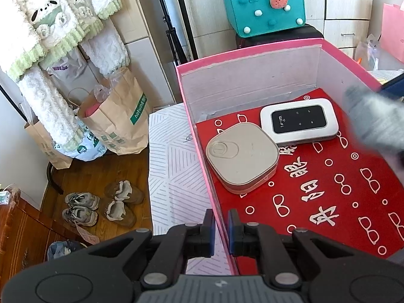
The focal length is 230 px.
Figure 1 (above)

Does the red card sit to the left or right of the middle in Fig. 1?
Right
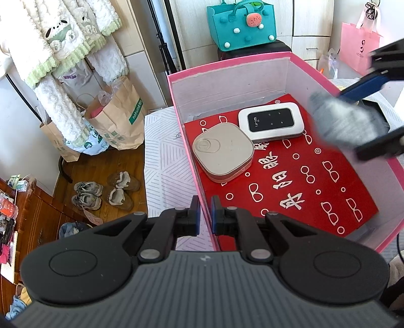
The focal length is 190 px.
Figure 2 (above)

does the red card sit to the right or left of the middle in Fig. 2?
Right
